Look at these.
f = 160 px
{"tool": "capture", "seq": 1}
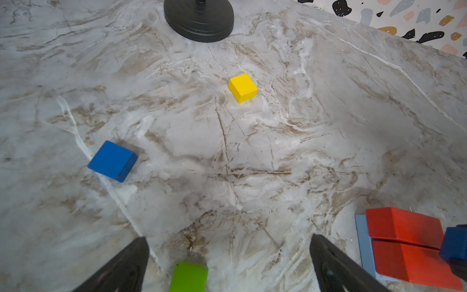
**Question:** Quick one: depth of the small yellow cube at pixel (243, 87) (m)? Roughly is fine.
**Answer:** 0.23

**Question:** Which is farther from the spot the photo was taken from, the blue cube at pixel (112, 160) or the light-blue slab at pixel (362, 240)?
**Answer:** light-blue slab

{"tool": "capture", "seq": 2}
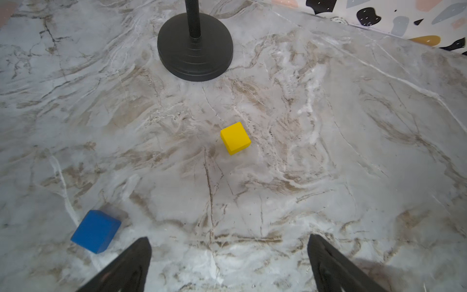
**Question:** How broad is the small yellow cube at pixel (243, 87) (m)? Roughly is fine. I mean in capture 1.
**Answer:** 0.03

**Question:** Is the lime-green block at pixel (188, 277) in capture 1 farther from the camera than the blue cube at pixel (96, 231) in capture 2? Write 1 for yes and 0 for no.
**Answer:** 0

